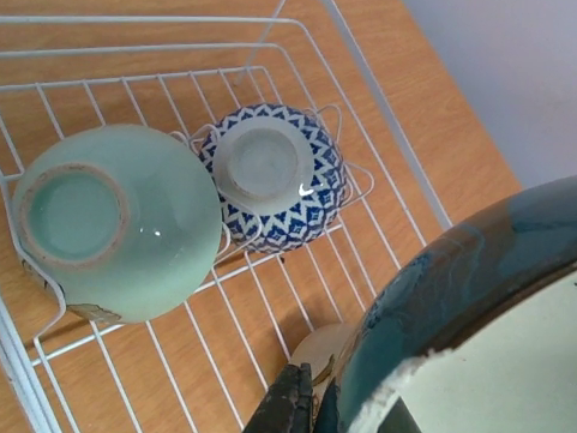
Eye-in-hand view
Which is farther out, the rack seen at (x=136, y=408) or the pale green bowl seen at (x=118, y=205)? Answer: the rack
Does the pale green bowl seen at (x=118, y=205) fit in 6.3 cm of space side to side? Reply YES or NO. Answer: NO
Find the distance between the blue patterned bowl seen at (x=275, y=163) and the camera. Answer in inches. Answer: 12 in
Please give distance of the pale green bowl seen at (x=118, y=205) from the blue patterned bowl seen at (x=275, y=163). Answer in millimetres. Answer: 115 mm
